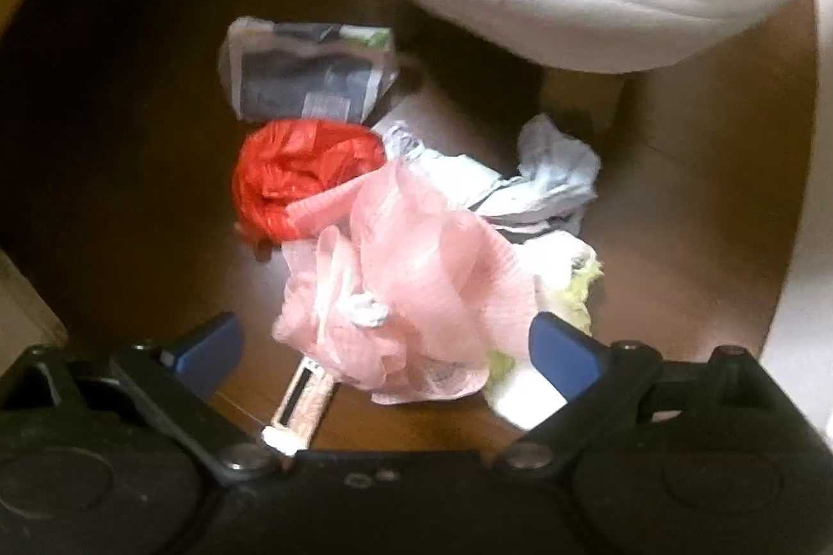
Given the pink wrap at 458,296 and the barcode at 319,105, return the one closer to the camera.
the pink wrap

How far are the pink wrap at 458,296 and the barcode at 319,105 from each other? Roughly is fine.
roughly 18 centimetres

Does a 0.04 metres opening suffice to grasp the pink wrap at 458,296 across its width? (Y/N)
N

